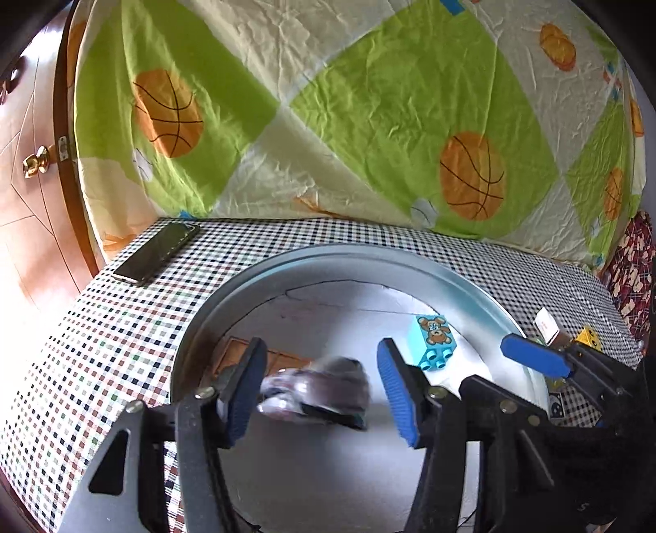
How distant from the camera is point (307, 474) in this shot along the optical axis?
0.423ft

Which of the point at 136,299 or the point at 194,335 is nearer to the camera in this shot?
the point at 194,335

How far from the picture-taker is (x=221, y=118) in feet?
0.97

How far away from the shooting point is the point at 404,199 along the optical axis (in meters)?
0.39

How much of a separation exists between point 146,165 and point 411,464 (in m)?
0.53

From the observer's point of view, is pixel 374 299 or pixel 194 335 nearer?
pixel 194 335

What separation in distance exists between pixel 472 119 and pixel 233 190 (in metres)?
0.40

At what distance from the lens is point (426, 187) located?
0.36 meters

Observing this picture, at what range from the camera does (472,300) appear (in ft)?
0.69

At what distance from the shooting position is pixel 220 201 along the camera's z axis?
372mm

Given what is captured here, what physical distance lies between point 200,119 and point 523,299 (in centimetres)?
57.8

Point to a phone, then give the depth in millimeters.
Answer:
[160,252], 310 millimeters

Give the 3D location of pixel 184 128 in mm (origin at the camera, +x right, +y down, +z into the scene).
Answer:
(-210, -234, 293)

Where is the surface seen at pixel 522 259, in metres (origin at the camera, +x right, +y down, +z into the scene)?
(0.438, -0.046, 0.412)

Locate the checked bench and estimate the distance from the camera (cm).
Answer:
(123,328), 20.6 cm

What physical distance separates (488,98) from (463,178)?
15.2cm

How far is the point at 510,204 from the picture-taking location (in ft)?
1.18

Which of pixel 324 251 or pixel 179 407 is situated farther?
pixel 324 251

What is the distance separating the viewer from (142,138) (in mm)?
287
